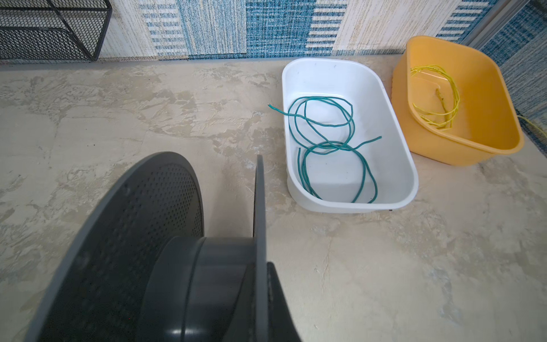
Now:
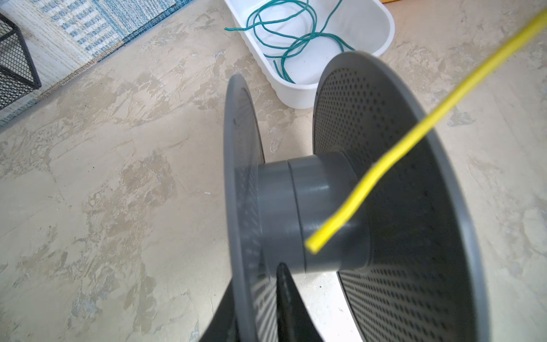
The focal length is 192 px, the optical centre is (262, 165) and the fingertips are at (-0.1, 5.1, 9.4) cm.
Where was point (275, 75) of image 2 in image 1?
[290, 165]
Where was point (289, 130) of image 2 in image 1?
[282, 219]
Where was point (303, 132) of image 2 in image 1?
[293, 230]
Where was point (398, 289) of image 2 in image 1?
out of view
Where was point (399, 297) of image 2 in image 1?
out of view
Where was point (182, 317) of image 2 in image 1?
out of view
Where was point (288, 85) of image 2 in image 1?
[297, 185]
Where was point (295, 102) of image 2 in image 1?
[297, 199]
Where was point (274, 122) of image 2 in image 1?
[272, 203]
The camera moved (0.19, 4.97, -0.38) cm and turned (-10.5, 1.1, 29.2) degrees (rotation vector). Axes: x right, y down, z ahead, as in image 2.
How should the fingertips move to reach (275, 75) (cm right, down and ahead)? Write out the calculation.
In image 1: (290, 165)
Lens distortion: small, but non-square pixels can throw off triangulation
Depth by eye ≈ 22.9 cm
Right of the camera ≈ 1.6 cm
Down from the camera ≈ -10.0 cm
From the fingertips = (right, down, depth) - fingertips = (1.6, -10.0, 22.9) - (-0.1, 5.1, 9.4) = (1.7, -15.1, 13.5) cm
Is that point where the fingertips would close? no
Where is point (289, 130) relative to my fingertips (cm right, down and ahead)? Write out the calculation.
In image 1: (282, 219)
Lens distortion: small, but non-square pixels can throw off triangulation
Depth by eye ≈ 28.0 cm
Right of the camera ≈ 4.0 cm
Down from the camera ≈ -4.8 cm
From the fingertips = (right, down, depth) - fingertips = (4.0, -4.8, 28.0) - (-0.1, 5.1, 9.4) = (4.1, -9.9, 18.6) cm
Is that point where the fingertips would close? no
